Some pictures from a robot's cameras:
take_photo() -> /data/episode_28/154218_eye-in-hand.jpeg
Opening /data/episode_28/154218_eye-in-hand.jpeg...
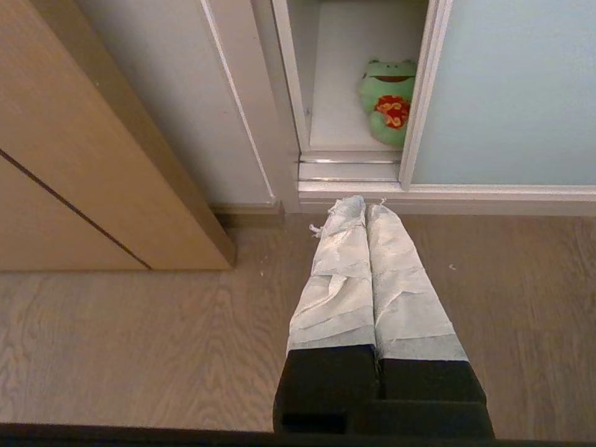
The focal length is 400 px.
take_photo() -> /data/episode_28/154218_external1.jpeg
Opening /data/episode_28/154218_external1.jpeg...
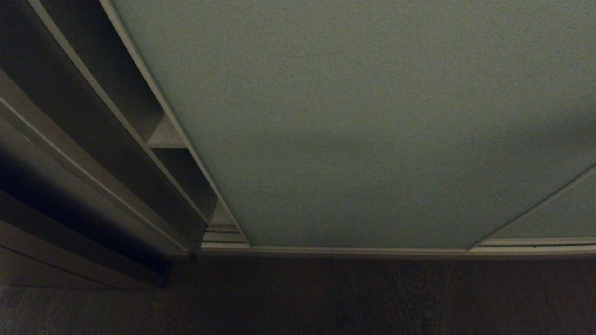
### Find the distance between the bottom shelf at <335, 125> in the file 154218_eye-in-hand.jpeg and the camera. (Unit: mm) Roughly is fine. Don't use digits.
Eight hundred seventeen millimetres

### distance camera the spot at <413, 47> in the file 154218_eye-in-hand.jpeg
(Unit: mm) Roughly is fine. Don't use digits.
Eight hundred seventy-four millimetres

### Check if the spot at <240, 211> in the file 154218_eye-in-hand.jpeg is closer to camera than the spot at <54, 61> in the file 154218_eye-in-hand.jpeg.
No

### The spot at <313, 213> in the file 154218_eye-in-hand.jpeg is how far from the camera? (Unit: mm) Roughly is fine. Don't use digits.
Eight hundred twenty-nine millimetres

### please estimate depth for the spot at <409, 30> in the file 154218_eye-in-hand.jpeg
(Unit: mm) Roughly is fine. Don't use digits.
Nine hundred six millimetres

